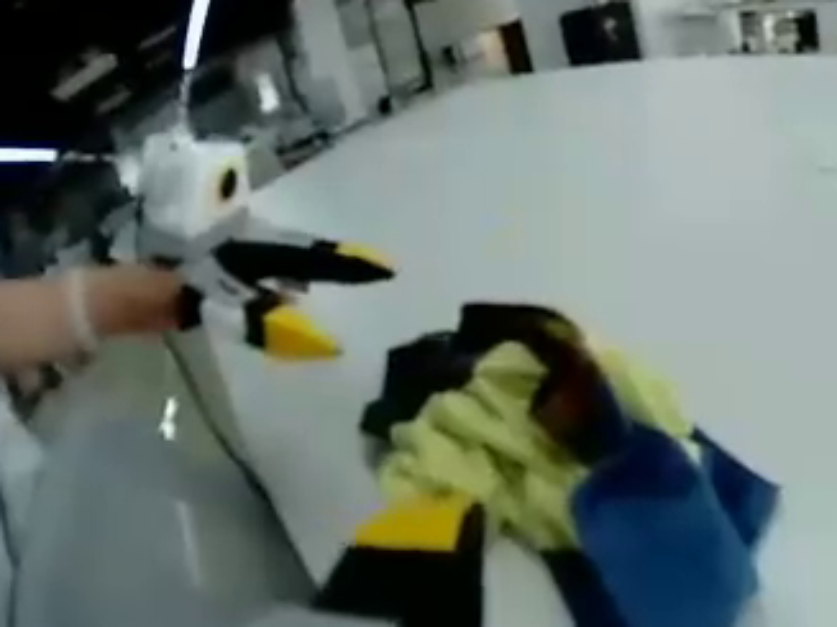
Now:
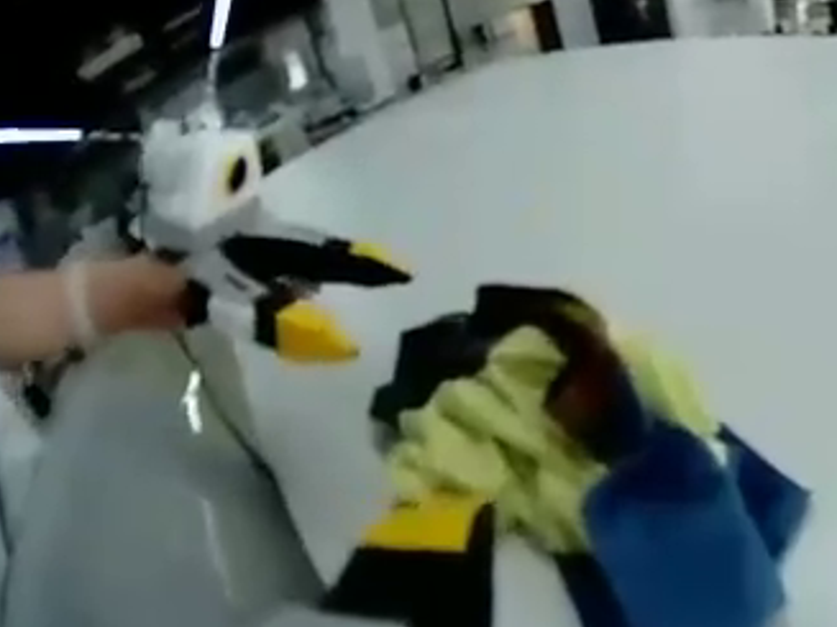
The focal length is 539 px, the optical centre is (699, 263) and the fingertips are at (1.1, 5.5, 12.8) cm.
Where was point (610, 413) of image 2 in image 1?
[592, 418]
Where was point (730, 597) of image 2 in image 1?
[707, 583]
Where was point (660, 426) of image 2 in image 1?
[639, 428]
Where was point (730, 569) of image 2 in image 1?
[707, 558]
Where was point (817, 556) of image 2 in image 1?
[789, 546]
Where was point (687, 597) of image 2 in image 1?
[669, 584]
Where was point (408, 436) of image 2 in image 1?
[400, 447]
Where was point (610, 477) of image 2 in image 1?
[592, 477]
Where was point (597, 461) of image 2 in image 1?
[580, 464]
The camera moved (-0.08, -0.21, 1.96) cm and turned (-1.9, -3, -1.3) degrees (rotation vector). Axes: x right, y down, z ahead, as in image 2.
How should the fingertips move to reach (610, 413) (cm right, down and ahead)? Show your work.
In image 1: (592, 418)
Lens distortion: too large to triangulate
Depth ~ 21.8 cm
Right of the camera ~ -3.8 cm
Down from the camera ~ 6.3 cm
From the fingertips = (right, down, depth) - fingertips = (-3.8, 6.3, 21.8) - (1.1, 5.5, 12.8) = (-4.9, 0.8, 9.0) cm
If I closed now, would that point be between the fingertips? no
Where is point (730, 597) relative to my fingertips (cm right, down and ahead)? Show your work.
In image 1: (707, 583)
Lens distortion: too large to triangulate
Depth ~ 15.9 cm
Right of the camera ~ 1.1 cm
Down from the camera ~ 11.5 cm
From the fingertips = (right, down, depth) - fingertips = (1.1, 11.5, 15.9) - (1.1, 5.5, 12.8) = (0.0, 6.0, 3.1) cm
If I closed now, would that point be between the fingertips? no
